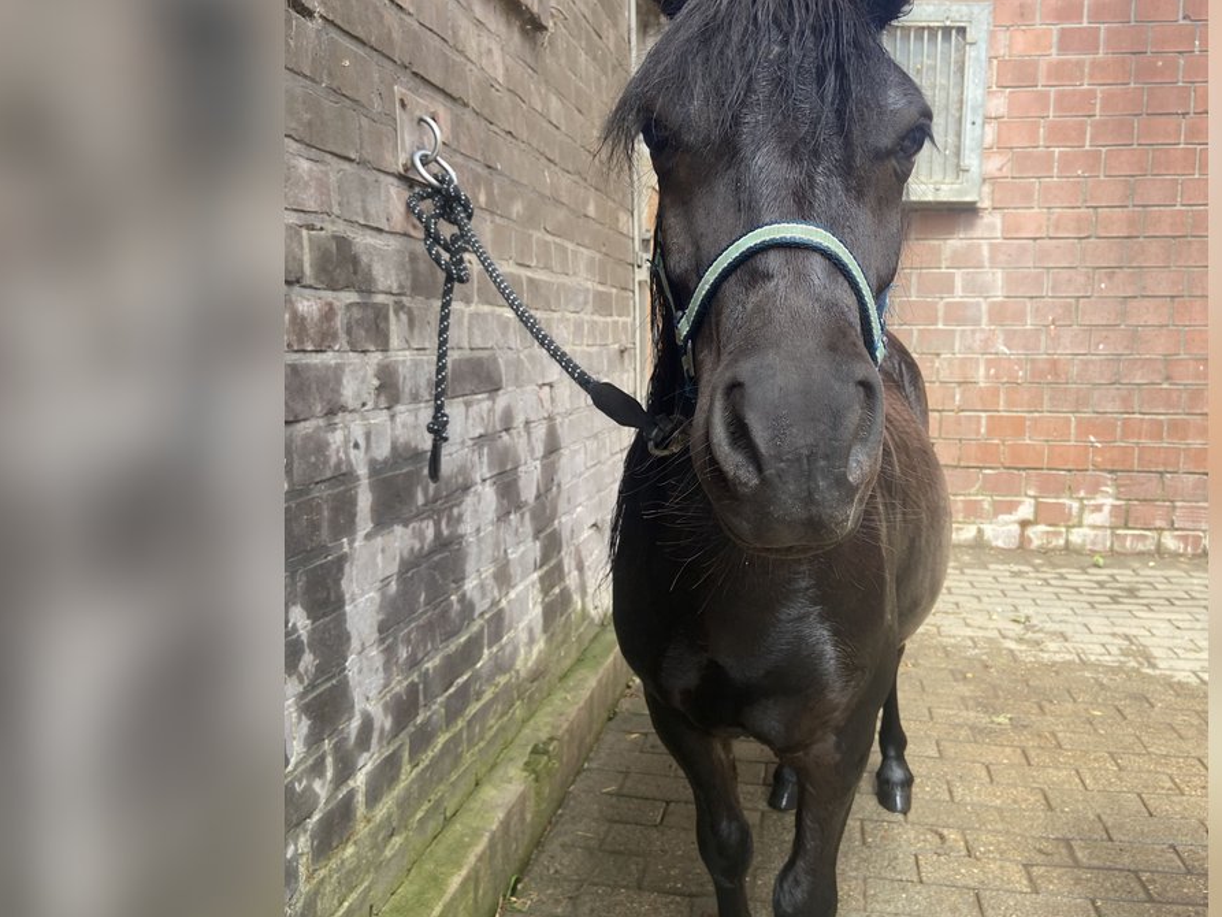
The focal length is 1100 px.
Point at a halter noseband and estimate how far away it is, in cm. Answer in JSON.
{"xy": [751, 249], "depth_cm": 91.4}
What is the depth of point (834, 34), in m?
0.982
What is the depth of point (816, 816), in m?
1.232
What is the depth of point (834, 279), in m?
0.910
